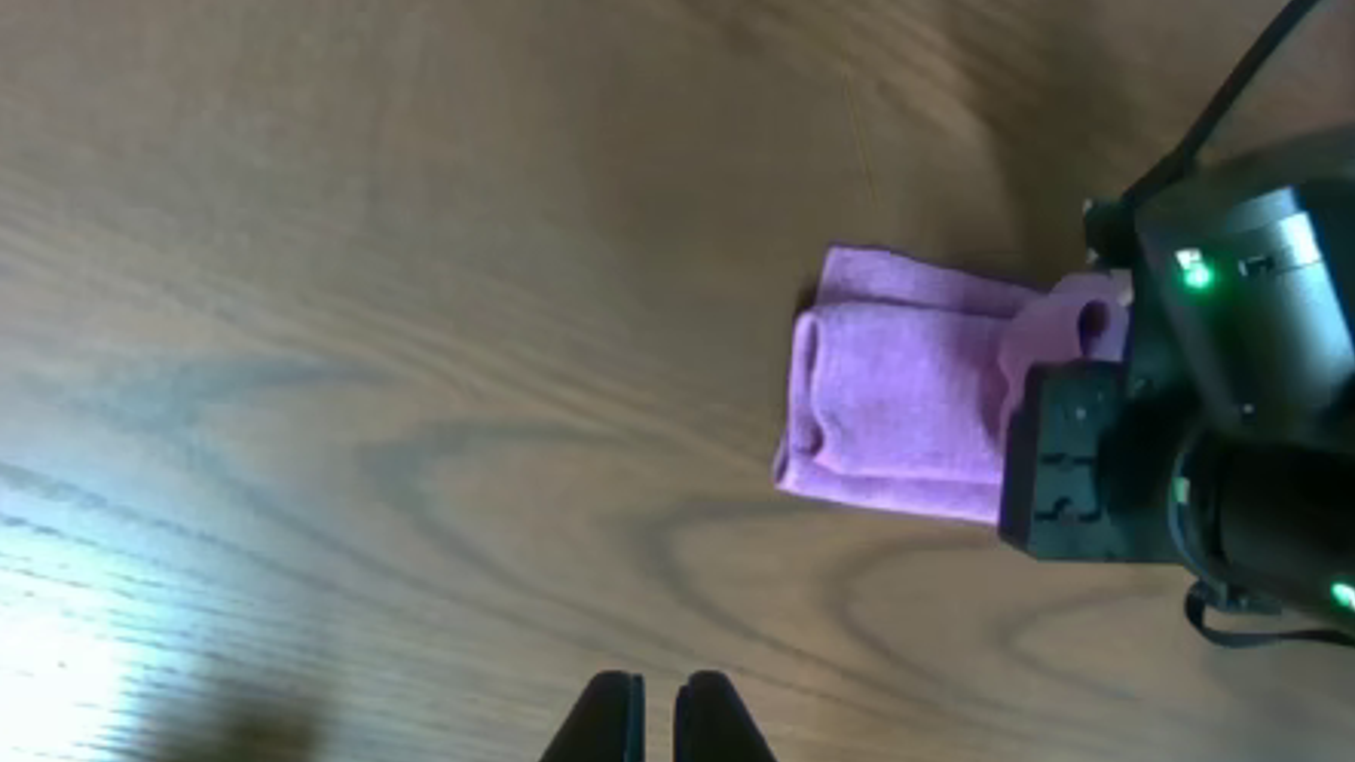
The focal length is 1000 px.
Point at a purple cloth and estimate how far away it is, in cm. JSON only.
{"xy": [922, 338], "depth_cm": 46.7}
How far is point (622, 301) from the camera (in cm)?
43.0
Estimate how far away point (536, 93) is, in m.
0.417
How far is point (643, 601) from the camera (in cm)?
43.4
